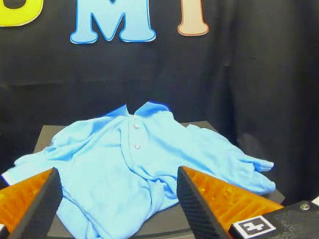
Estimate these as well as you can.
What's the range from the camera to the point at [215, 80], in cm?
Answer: The point at [215, 80] sits about 117.2 centimetres away.
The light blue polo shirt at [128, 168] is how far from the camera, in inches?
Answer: That's 13.9 inches.
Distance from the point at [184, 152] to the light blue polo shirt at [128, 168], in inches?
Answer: Close to 3.5 inches.
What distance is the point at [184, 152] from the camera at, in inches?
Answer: Roughly 14.9 inches.
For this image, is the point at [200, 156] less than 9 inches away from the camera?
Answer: No.
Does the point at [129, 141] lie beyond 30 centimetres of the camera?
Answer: Yes.
